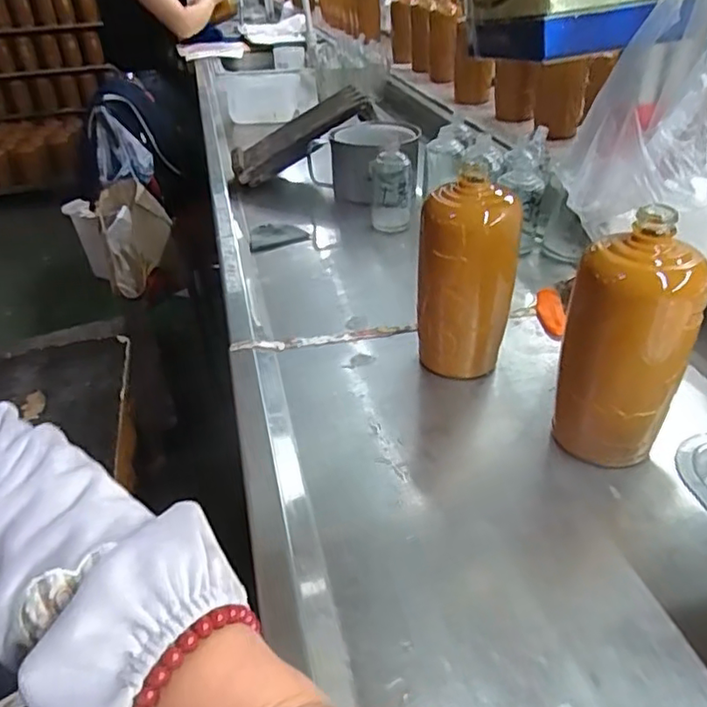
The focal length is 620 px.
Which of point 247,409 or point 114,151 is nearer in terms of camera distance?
point 247,409

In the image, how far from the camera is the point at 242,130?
1.362 meters

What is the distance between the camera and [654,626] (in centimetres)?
36.2

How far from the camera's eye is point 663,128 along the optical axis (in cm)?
44.4

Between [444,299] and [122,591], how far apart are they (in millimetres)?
363

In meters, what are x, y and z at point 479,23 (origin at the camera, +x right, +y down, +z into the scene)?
(0.103, -0.271, 0.505)

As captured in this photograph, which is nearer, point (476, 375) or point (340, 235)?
point (476, 375)

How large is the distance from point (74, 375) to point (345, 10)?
6.411 feet

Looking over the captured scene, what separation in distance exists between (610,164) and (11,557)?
46.2cm

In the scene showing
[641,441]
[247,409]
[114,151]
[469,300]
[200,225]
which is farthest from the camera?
[200,225]

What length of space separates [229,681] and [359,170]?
0.795 meters

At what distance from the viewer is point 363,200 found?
3.059 ft

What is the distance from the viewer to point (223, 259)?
2.525ft

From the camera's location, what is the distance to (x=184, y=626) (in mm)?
246

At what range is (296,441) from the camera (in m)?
0.607

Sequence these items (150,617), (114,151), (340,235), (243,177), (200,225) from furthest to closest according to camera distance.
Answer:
(200,225)
(114,151)
(243,177)
(340,235)
(150,617)

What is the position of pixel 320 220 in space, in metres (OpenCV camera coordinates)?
(-0.050, -0.204, 0.942)

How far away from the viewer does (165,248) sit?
1349 millimetres

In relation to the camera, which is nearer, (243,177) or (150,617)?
(150,617)

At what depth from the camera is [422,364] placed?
0.591 metres

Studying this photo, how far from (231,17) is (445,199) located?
239.5 centimetres

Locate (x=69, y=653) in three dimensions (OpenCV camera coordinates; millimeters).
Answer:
(-107, 113, 231)

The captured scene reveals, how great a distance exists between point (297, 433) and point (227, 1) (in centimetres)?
231.7
